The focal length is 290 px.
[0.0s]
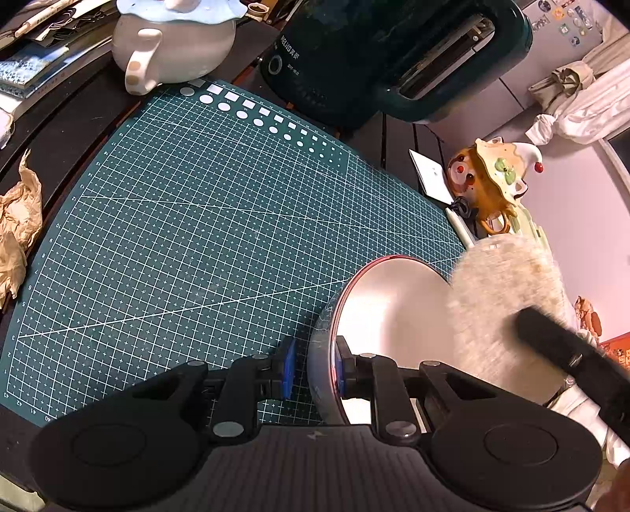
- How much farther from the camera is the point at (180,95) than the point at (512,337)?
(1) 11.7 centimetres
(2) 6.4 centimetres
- (2)
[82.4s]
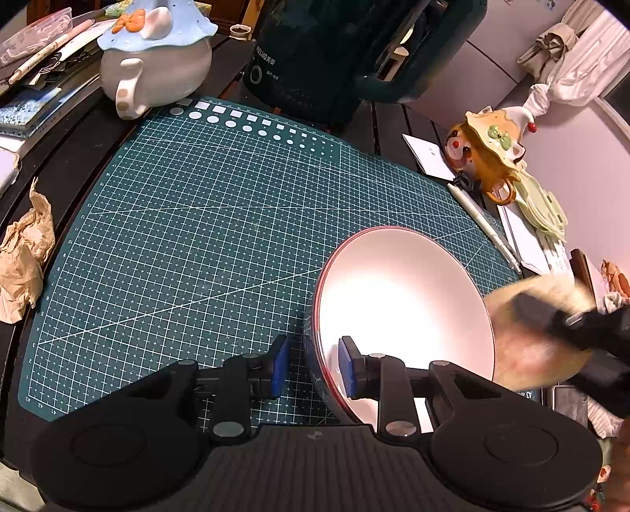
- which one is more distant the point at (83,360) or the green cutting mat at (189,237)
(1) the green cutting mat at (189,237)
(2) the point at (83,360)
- (1)
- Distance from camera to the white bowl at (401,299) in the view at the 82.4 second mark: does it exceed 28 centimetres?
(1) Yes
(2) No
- (2)
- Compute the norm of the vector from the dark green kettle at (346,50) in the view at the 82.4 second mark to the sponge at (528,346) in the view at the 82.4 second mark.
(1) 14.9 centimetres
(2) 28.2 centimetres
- (2)
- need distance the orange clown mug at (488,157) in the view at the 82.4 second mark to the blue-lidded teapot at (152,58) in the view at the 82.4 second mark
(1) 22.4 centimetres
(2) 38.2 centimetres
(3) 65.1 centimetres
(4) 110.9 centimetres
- (2)
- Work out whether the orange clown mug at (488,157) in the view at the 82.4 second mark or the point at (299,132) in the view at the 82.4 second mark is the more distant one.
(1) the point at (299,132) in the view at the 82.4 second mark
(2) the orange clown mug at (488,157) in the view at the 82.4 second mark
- (2)
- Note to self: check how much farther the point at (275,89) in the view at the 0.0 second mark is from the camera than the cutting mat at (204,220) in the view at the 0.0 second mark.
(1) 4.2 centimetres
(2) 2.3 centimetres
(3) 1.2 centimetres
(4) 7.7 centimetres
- (4)
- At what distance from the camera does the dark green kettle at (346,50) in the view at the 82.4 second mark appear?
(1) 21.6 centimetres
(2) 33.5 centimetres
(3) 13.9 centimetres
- (1)
